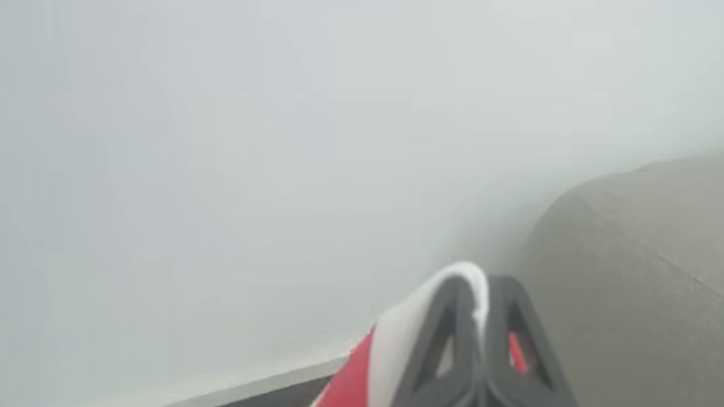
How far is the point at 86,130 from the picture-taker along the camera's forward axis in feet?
1.78

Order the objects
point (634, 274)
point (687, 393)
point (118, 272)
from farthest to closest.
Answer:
point (118, 272)
point (634, 274)
point (687, 393)

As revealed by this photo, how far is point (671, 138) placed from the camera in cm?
82.7

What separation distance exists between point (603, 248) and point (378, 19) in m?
0.29

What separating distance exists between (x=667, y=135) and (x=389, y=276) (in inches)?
17.61

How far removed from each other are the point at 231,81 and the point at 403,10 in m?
0.17

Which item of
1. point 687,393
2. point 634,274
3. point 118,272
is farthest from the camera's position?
point 118,272

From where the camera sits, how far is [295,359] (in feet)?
2.48

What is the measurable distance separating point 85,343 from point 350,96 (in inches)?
13.57

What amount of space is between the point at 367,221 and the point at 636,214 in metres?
0.29

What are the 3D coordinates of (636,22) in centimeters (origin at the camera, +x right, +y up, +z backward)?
(32.4, 21.8, -69.6)

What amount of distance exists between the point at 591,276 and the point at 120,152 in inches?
16.27

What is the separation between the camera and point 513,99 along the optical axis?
0.69 metres

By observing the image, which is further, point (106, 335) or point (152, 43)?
point (106, 335)

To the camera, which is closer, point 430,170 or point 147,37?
point 147,37

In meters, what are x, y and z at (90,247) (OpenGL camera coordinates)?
(-0.231, -0.039, -0.591)

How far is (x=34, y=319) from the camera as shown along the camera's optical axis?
0.60m

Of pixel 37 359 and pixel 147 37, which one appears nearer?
pixel 147 37

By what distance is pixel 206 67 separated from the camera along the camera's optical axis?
1.810ft

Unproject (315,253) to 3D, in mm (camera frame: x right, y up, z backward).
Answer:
(-46, -54, -691)

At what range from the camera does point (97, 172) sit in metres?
0.56

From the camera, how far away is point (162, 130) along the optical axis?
56.4 cm

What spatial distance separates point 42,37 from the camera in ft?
1.64
